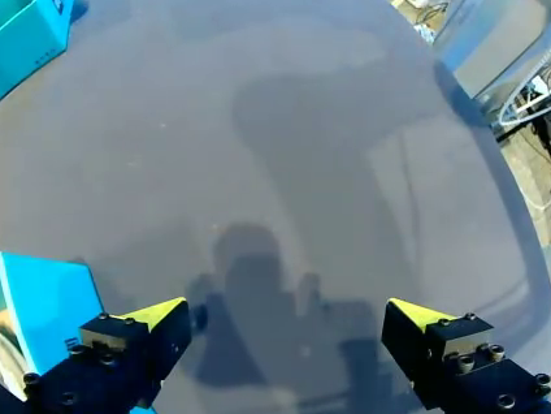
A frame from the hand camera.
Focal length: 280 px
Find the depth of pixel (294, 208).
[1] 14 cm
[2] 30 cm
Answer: [2] 30 cm
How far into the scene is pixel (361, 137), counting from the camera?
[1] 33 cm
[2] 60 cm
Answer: [1] 33 cm
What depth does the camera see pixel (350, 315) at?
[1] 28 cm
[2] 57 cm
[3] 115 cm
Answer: [1] 28 cm
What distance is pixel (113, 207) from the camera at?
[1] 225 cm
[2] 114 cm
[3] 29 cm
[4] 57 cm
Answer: [3] 29 cm
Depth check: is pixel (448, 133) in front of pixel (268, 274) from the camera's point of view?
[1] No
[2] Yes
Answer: [1] No
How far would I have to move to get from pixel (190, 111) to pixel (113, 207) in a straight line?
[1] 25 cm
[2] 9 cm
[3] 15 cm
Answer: [3] 15 cm
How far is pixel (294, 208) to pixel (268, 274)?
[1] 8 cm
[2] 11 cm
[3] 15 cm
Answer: [1] 8 cm
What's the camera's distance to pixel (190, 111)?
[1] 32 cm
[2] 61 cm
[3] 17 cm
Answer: [1] 32 cm
